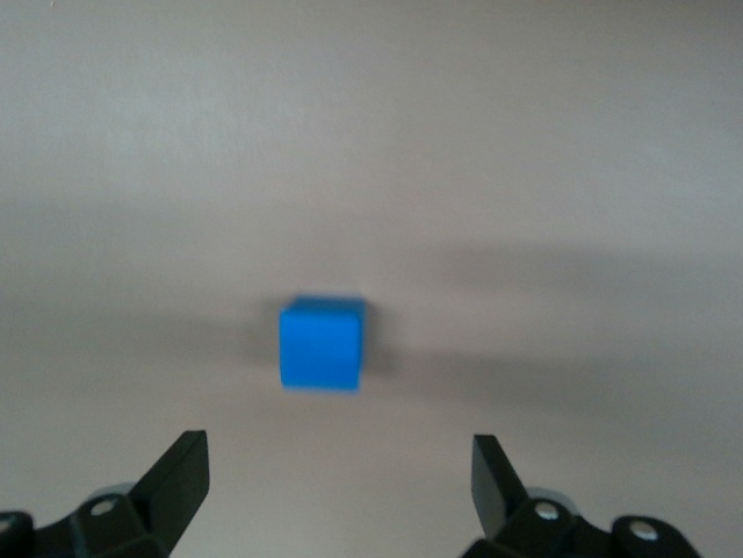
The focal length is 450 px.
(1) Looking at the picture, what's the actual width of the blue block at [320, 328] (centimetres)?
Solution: I'd say 5.1 centimetres.
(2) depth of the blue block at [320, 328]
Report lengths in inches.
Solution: It's about 10.8 inches away.
